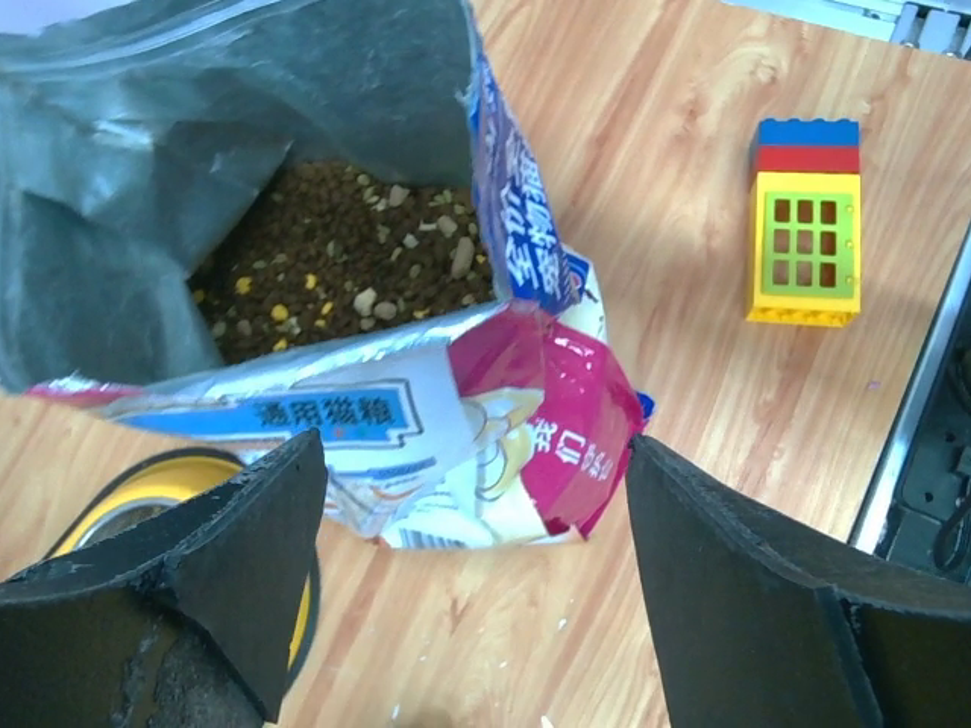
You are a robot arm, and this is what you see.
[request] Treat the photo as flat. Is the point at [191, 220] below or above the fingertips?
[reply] above
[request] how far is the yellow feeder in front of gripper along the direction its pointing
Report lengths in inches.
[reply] approximately 6.5 inches
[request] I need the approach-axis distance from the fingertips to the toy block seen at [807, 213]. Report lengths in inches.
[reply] approximately 10.6 inches
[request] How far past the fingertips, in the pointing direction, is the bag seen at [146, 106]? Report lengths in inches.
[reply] approximately 6.6 inches
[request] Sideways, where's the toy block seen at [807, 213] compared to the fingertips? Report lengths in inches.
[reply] 8.4 inches right
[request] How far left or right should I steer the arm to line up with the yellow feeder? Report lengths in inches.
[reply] 8.5 inches left
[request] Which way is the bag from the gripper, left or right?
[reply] left
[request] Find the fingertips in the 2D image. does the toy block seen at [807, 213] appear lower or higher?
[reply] higher
